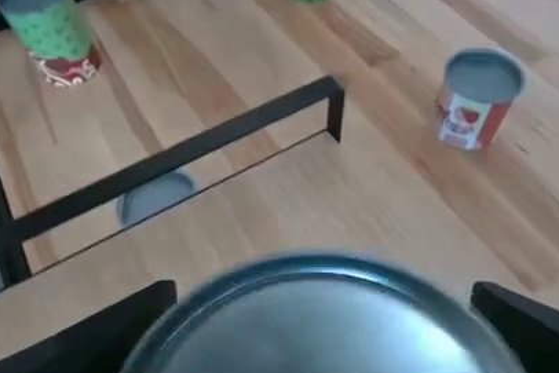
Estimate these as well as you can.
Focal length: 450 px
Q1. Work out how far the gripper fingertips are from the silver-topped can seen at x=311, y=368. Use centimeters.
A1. 3.9 cm.

